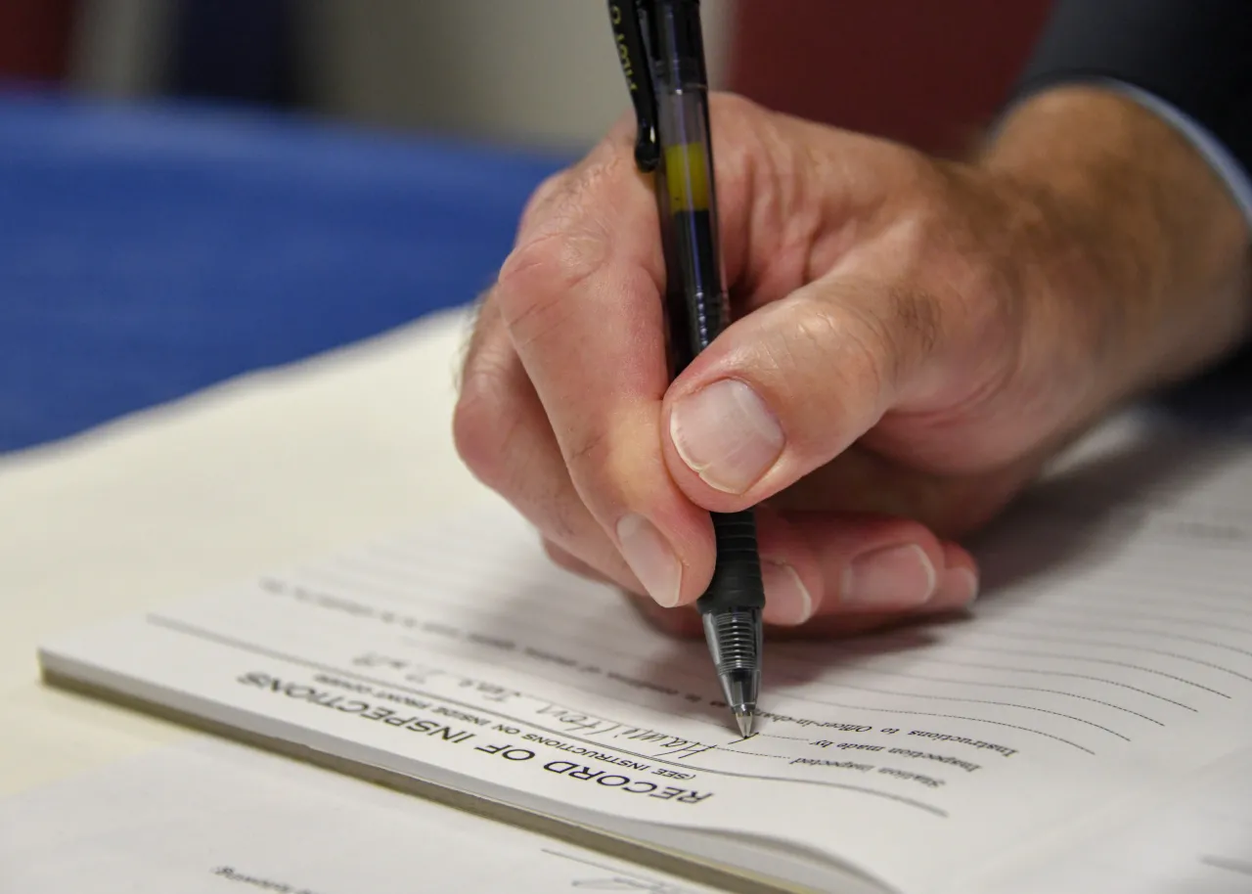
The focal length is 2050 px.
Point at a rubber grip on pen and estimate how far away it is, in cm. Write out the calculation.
Location: (734, 564)
Edges: (732, 607), (738, 513)
Apparent size = √((738 − 732)² + (607 − 513)²) = 94 px
Real size ≈ 1.8 cm
Depth = focal length × real size ÷ apparent size = 2050 × 1.8 ÷ 94 = 39.3 cm
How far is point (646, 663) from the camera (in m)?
0.42
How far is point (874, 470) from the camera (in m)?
0.46
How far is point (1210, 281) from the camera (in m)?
0.52
